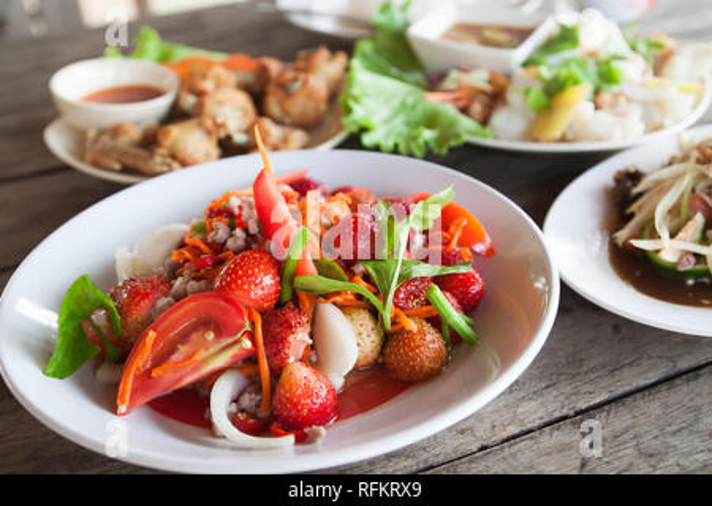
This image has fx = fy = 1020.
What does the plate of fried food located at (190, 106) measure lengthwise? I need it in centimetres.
About 22.5 cm

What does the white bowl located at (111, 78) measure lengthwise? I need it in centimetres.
About 9.9 cm

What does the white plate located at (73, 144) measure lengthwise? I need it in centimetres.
About 22.3 cm

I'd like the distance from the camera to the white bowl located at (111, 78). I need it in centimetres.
About 80.8 cm

